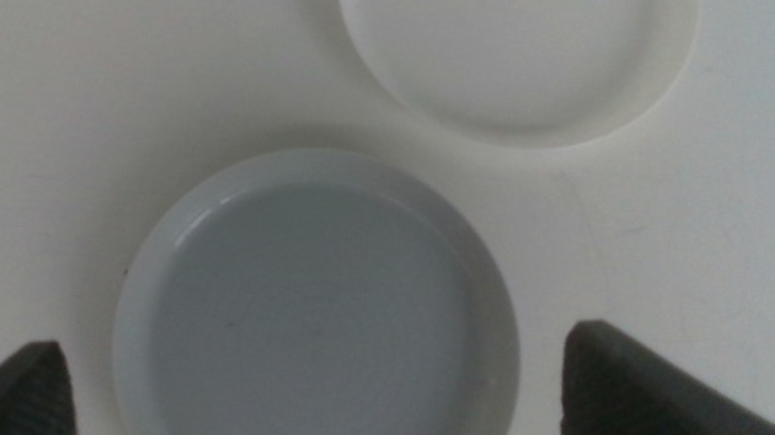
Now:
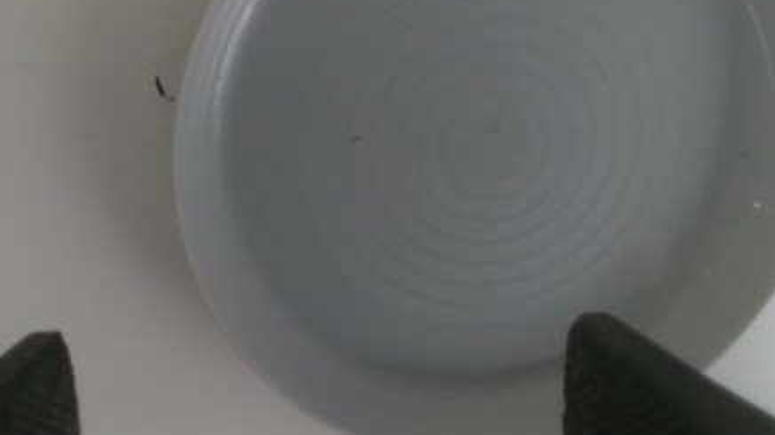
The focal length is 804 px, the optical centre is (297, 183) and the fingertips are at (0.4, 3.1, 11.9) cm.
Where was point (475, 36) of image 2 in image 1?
[308, 276]
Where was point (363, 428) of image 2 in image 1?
out of view
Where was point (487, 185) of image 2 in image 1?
[310, 367]
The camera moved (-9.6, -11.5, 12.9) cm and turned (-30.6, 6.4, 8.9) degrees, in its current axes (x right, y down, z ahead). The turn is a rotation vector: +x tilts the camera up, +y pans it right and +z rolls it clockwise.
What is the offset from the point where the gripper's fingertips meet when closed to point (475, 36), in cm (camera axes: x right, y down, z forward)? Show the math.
Match in image 1: (308, 276)
Lens distortion: small
Without the rotation = (308, 276) rotated by (30.6, -6.4, -8.9) degrees = (192, -170)
Disparity in x = 192 − 475 = -283 px
Pixels from centre = 192 − 297 = -105 px
Depth = (focal length × move right − pixels from centre × move ahead) ÷ disparity = (804 × (-9.6) − (-105) × 12.9) ÷ (-283) = (-7718.4 − (-1354.5)) ÷ (-283) = -6363.9 ÷ (-283) = 22.5 cm
Right of the camera = (x − centre x) × depth ÷ focal length = (475 − 297) × 22.5 ÷ 804 = 5.0 cm
Down from the camera = (y − centre y) × depth ÷ focal length = (36 − 183) × 22.5 ÷ 804 = -4.1 cm
Offset = (right, down, depth) − fingertips = (5.0, -4.1, 22.5) − (0.4, 3.1, 11.9) = (4.6, -7.2, 10.6) cm
Would closing now pinch that exact spot? no
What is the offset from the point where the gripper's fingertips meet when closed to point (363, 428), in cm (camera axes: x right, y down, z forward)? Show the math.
Match in image 1: out of view, so can't triangulate
Depth by eye ≈ 23.9 cm
Right of the camera = (x − centre x) × depth ÷ focal length = (363 − 297) × 23.9 ÷ 804 = 2.0 cm
Down from the camera = (y − centre y) × depth ÷ focal length = (428 − 183) × 23.9 ÷ 804 = 7.3 cm
Offset = (right, down, depth) − fingertips = (2.0, 7.3, 23.9) − (0.4, 3.1, 11.9) = (1.6, 4.2, 12.0) cm
Would closing now pinch that exact spot? no
